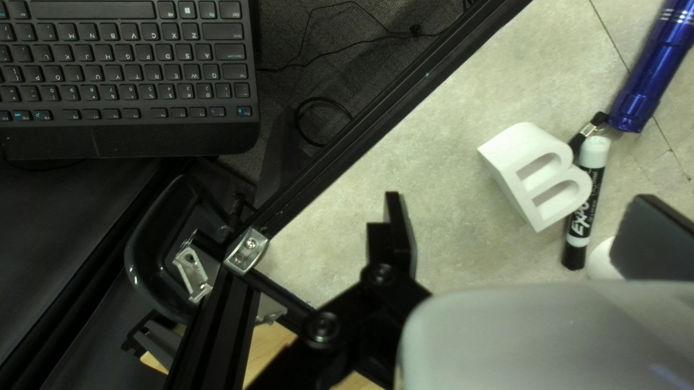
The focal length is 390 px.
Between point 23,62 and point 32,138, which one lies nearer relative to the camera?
point 23,62

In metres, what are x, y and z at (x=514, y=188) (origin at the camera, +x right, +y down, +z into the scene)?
(0.111, -0.004, 0.258)

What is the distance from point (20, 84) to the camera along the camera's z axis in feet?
1.304

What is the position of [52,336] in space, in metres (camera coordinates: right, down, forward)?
(-0.397, 0.190, 0.520)

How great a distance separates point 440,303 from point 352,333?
0.028 metres

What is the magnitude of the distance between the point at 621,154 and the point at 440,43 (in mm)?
171

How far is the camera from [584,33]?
0.831 ft

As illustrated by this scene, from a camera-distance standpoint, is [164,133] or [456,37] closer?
[456,37]

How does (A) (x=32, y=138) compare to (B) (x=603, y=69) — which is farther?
(A) (x=32, y=138)

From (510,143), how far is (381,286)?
0.203 metres

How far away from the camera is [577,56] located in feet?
0.854

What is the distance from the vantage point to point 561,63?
262 mm

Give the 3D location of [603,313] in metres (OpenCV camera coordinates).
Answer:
(0.049, 0.023, 0.075)

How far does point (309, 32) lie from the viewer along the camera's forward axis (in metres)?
1.137

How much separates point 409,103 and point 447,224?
4.24 inches

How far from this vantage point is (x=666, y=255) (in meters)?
0.126

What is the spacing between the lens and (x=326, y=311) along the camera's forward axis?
102 millimetres

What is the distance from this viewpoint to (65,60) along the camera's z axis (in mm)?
394

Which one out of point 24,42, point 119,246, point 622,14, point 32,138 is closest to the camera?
point 622,14

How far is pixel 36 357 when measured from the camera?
0.496m

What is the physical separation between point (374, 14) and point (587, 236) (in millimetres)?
998

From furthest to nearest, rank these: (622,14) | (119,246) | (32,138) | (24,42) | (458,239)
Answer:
(119,246) > (32,138) > (24,42) > (458,239) > (622,14)

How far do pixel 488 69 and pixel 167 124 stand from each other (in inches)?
13.51
